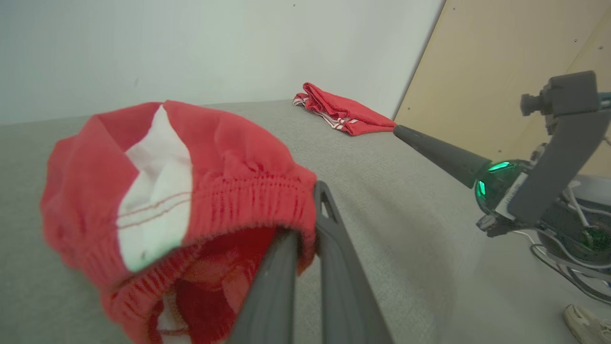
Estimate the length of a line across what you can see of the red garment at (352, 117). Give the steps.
Real span: about 22.6 cm
Opposite edges: (296, 95), (386, 131)
Span in pixels = sqrt((386 - 296)^2 + (131 - 95)^2) = 97 px
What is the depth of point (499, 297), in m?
0.236
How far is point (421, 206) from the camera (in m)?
0.330
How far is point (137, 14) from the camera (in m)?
0.409
